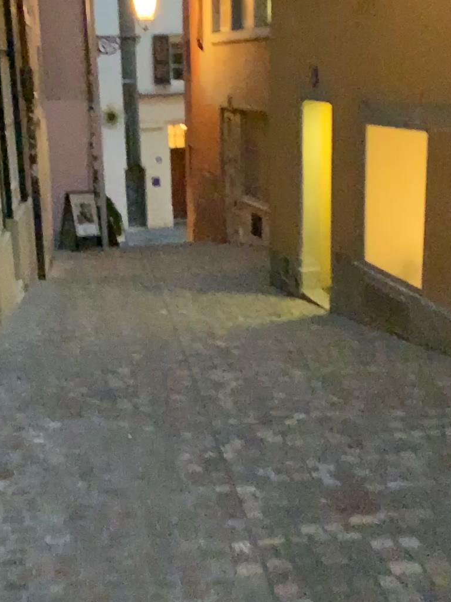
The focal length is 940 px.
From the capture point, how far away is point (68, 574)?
9.75 ft

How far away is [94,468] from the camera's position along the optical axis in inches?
159

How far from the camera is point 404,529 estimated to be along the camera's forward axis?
3408mm

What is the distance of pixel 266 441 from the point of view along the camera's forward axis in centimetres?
441

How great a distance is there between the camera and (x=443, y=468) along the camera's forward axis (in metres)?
4.04

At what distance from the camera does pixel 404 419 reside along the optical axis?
4.66 m
